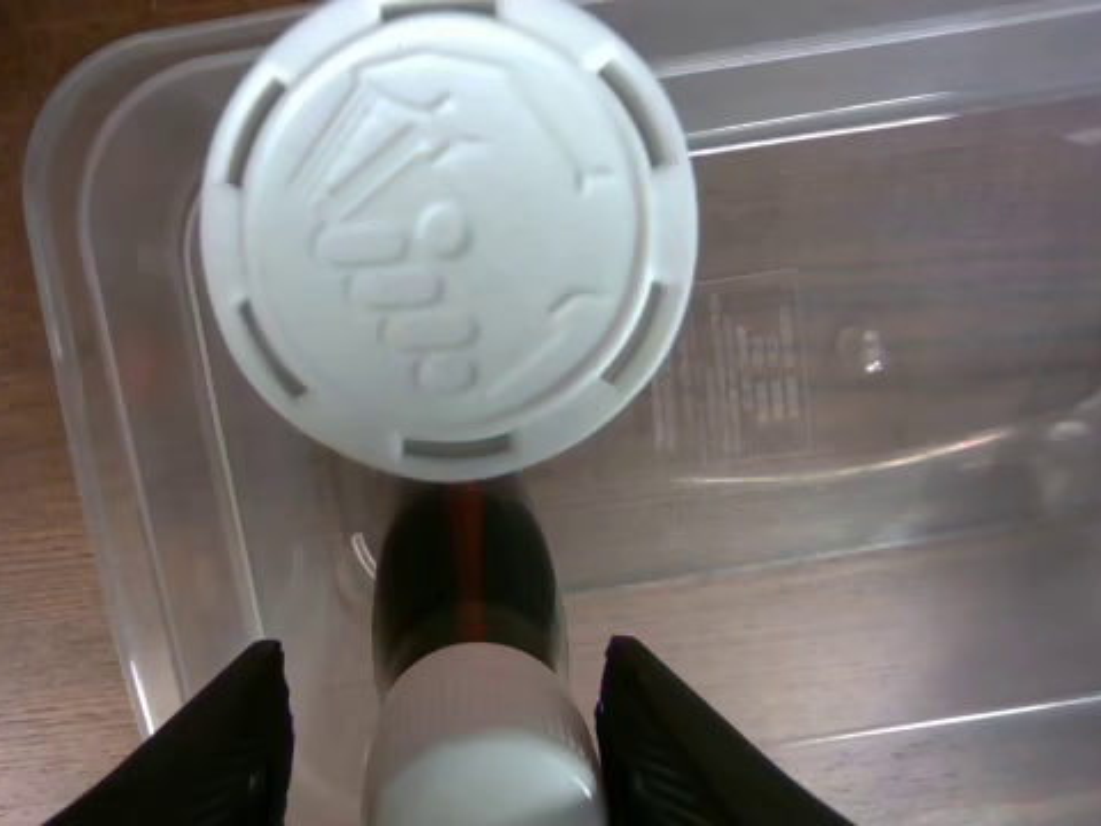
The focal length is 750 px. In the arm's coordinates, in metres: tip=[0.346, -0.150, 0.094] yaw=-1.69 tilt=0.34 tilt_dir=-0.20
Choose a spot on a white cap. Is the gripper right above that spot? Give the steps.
White cap: pixel (482, 758)
Spot straight below the gripper: (444, 678)
Offset right in the image ≈ 0.004 m
Offset up in the image ≈ 0.000 m
Image right, in the arm's axes = (cos(yaw), sin(yaw)) = (cos(-1.69), sin(-1.69)) = (-0.119, -0.993)
Image up, in the arm's axes = (-sin(yaw), cos(yaw)) = (0.993, -0.119)
Move = offset right × image right + offset up × image up = 0.004 × (-0.119, -0.993) + 0.000 × (0.993, -0.119) = (0.000, -0.004) m
New position = tip + move = (0.346, -0.150) + (0.000, -0.004) = (0.346, -0.154) m
Length of the move = √(0.000² + (-0.004)²) = 0.004 m
Lined up (within 0.02 m)? 0.004 < 0.02, so yes
